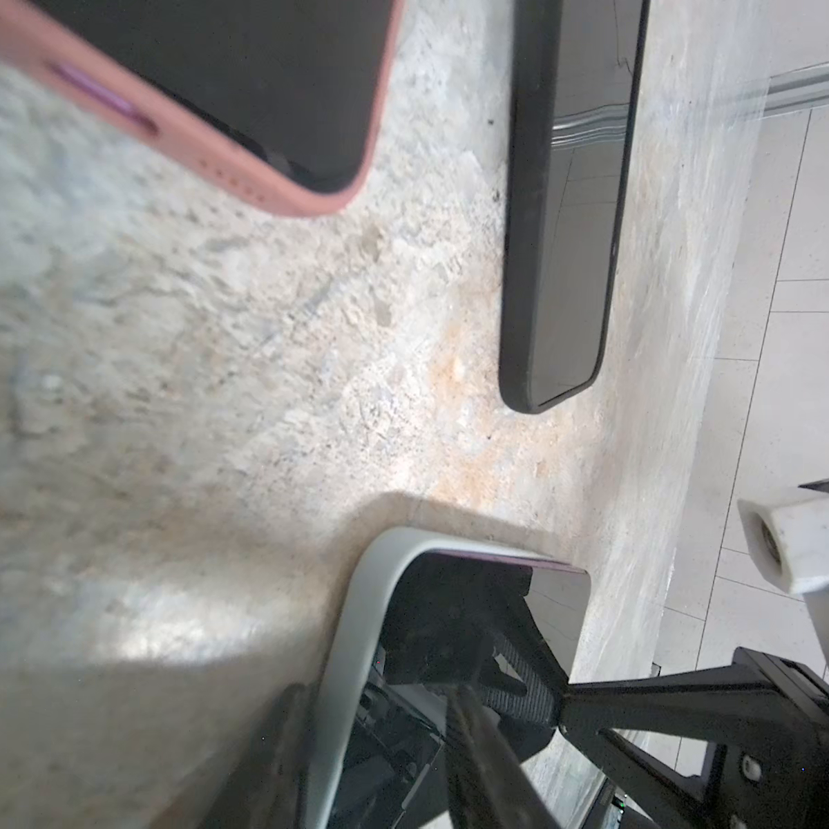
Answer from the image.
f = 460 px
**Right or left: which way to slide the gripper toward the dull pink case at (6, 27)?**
Left

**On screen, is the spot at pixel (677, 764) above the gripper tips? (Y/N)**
N

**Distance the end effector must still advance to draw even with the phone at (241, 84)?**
About 8 mm

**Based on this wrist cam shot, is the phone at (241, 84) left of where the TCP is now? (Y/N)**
Y

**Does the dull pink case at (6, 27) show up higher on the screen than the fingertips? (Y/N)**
Y

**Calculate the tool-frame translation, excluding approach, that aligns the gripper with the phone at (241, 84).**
16 mm to the left; 99 mm up

